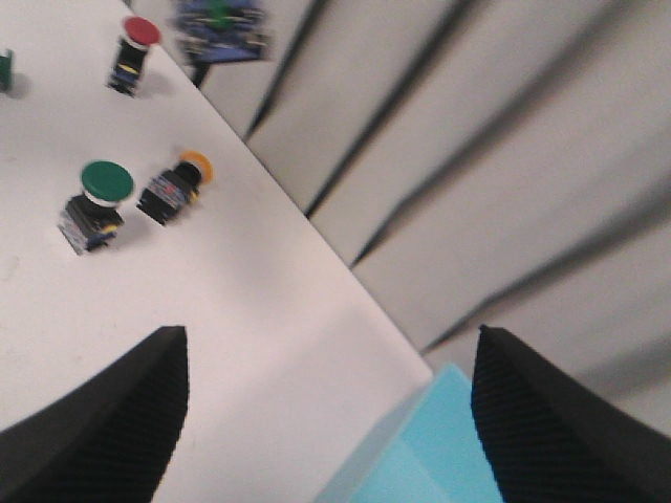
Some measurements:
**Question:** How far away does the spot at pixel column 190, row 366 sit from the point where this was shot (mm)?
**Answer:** 434 mm.

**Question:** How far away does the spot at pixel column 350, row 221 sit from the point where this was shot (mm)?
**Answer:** 588 mm.

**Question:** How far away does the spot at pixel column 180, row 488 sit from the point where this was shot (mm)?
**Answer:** 376 mm.

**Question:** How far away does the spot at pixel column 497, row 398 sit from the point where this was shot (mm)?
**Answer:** 103 mm.

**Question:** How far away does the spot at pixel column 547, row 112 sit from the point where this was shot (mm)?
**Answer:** 435 mm.

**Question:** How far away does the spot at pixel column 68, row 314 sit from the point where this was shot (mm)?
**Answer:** 399 mm.

